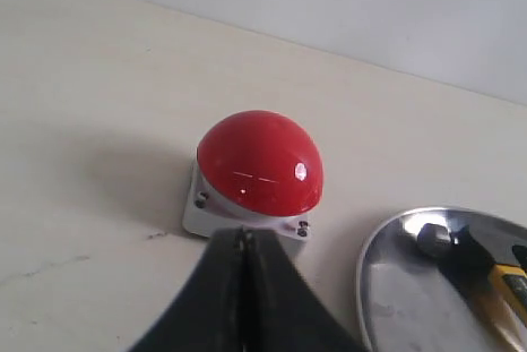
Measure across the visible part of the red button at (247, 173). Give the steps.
Real size ≈ 8.8 cm
Edge pixels: (193, 171), (324, 178)
Apparent size = sqrt((324 - 193)^2 + (178 - 171)^2) = 131 px
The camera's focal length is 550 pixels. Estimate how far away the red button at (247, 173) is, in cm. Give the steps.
Distance from the camera = focal length * real size / apparent size = 550 * 8.8 / 131 = 36.9 cm
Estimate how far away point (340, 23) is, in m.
0.674
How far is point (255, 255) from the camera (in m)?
0.101
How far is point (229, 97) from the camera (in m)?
0.539
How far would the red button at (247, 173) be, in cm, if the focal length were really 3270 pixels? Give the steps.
Distance from the camera = focal length * real size / apparent size = 3270 * 8.8 / 131 = 219.7 cm
